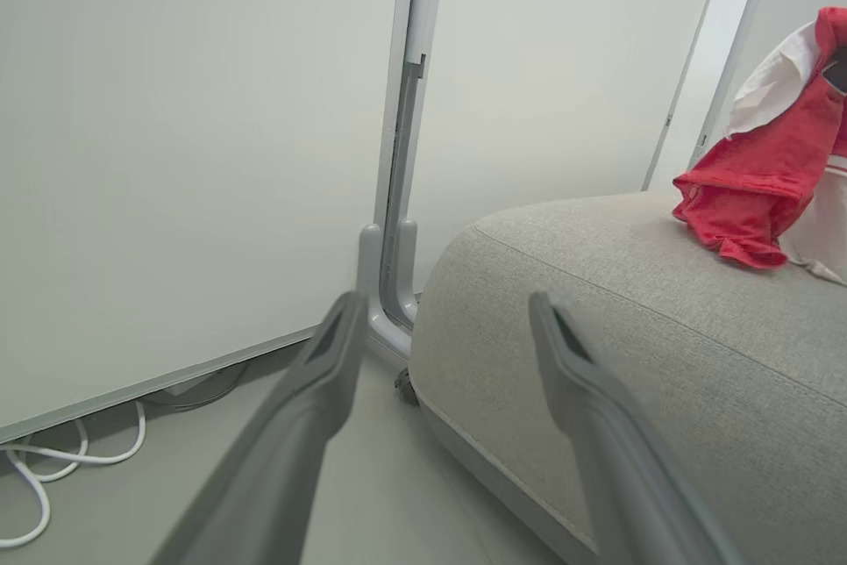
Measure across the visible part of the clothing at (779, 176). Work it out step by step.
Actual size ~ 21.1 cm
Edges: (762, 268), (808, 25)
Size in pixels = sqrt((808 - 762)**2 + (268 - 25)**2) = 247 px
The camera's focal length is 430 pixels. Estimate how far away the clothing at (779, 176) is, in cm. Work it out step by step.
Depth = focal length * actual size / size in pixels = 430 * 21.1 / 247 = 36.7 cm
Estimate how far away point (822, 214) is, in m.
0.381
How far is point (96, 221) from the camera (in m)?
0.409
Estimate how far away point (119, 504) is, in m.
0.445
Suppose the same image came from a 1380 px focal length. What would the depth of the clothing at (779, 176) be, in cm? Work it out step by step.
Depth = focal length * actual size / size in pixels = 1380 * 21.1 / 247 = 117.9 cm
